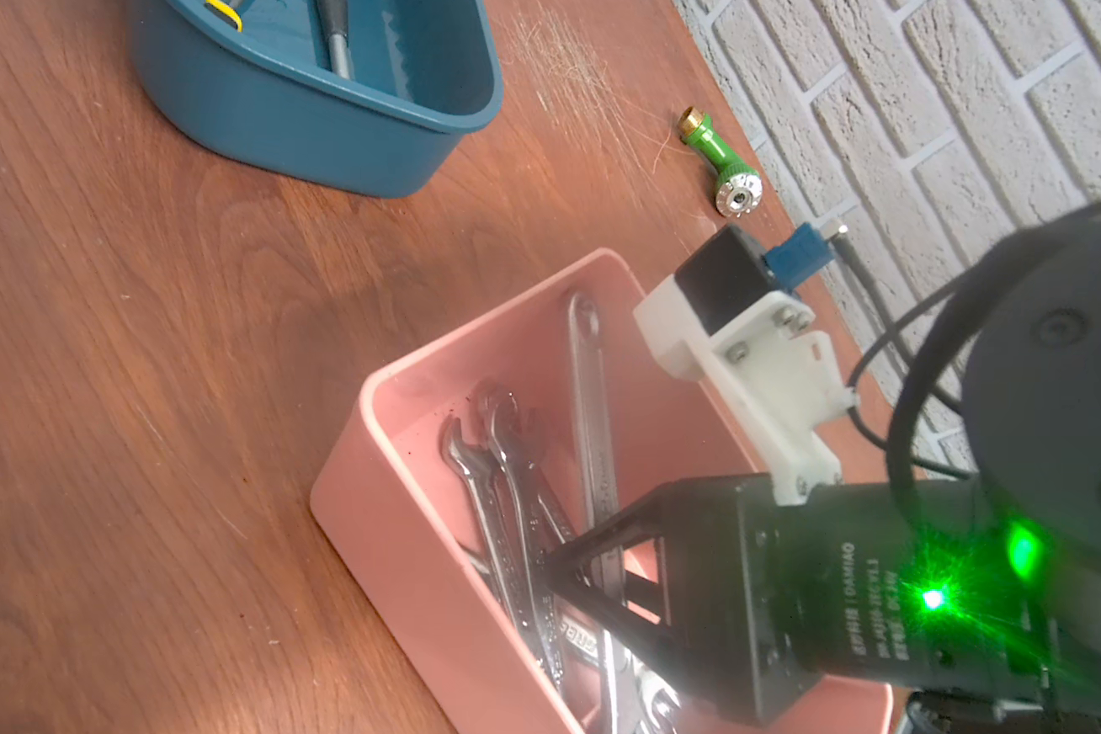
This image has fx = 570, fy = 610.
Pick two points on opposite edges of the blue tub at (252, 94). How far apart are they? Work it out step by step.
Real size ≈ 16.0 cm
Edges: (133, 60), (497, 60)
Size in the image = 497 - 133 = 364 px
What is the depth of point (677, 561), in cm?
19.5
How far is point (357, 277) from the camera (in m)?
0.271
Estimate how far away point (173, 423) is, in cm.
20.6
